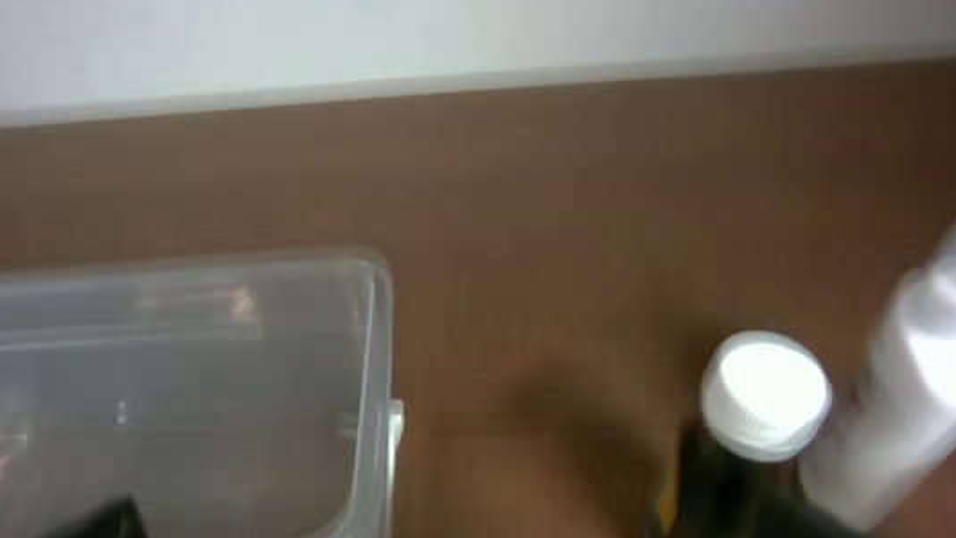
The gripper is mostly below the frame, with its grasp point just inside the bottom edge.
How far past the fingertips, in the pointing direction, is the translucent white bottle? Roughly 8.8 centimetres.
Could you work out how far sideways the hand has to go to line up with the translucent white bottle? 16.1 centimetres right or so.
